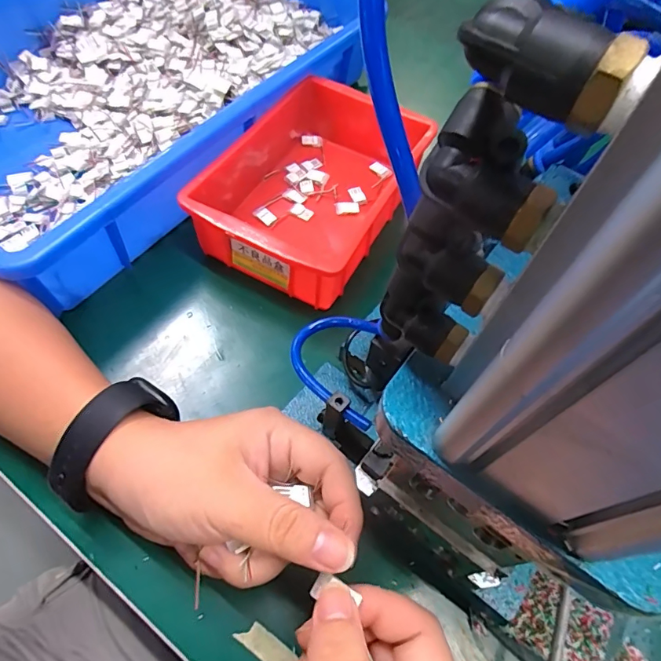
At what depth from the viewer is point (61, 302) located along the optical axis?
1.067 ft

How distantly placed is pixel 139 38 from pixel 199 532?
471 millimetres

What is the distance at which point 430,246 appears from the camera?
4.35 inches

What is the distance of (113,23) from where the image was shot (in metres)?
0.467

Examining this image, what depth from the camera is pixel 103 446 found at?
0.232m

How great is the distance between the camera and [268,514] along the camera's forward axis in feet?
0.666

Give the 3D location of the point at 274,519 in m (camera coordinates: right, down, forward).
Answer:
(-0.025, 0.083, 0.201)

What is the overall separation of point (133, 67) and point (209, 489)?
43.0 centimetres

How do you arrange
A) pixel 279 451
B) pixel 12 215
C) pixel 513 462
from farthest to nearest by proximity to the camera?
pixel 12 215 > pixel 279 451 > pixel 513 462

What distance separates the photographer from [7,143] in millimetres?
424

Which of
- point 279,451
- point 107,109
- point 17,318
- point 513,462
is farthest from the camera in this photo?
point 107,109

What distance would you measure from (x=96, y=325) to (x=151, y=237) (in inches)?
3.22

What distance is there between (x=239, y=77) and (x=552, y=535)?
449 mm

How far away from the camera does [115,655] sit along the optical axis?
15.68 inches

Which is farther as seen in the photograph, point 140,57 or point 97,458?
point 140,57

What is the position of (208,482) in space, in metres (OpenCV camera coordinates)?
(-0.057, 0.071, 0.214)

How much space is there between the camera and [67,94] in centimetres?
44.3

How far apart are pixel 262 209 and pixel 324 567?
293mm

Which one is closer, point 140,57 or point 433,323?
point 433,323

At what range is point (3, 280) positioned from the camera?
27.4cm

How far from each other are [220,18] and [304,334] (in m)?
0.384

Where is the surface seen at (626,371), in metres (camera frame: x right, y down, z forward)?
(0.046, 0.006, 0.071)

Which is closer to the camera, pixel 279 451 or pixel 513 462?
pixel 513 462
